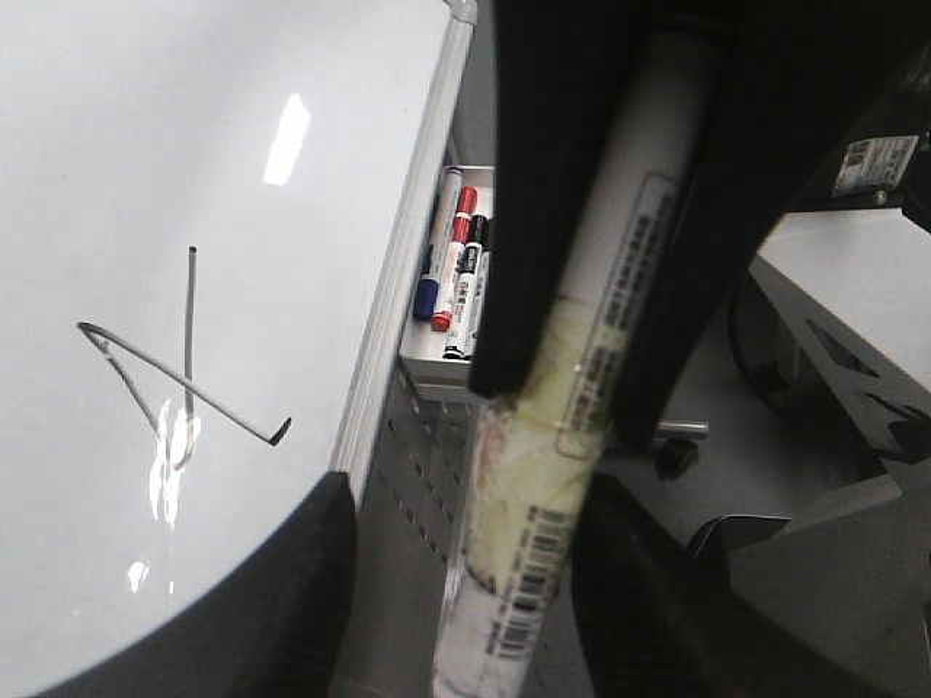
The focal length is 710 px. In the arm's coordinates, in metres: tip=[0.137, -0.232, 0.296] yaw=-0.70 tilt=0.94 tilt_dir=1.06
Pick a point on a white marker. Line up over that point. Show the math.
White marker: pixel (582, 422)
Spot straight below the gripper: (463, 523)
Gap right in the image ≈ 0.021 m
Gap up in the image ≈ 0.007 m
Image right, in the arm's axes = (cos(yaw), sin(yaw)) = (cos(-0.70), sin(-0.70)) = (0.765, -0.644)
Image up, in the arm's axes = (-sin(yaw), cos(yaw)) = (0.644, 0.765)
Move = gap right × image right + gap up × image up = 0.021 × (0.765, -0.644) + 0.007 × (0.644, 0.765) = (0.021, -0.008) m
Goal = tip + move = (0.137, -0.232) + (0.021, -0.008) = (0.158, -0.240) m
Length of the move = √(0.021² + (-0.008)²) = 0.022 m
Lined up to begin with (within 0.02 m)? 0.022 ≥ 0.02, so no
